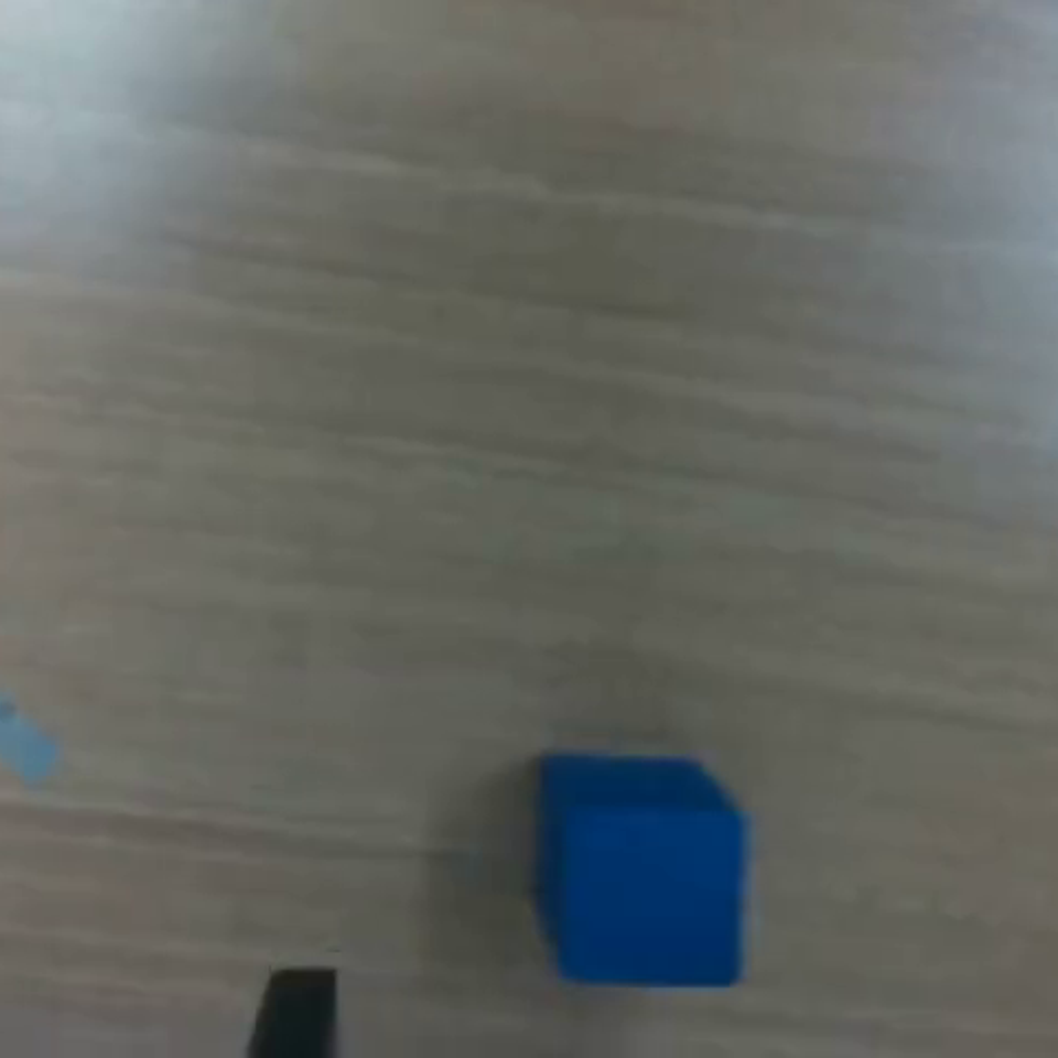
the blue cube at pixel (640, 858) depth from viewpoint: 18.5 centimetres
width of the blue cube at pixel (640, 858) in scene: 3.1 centimetres
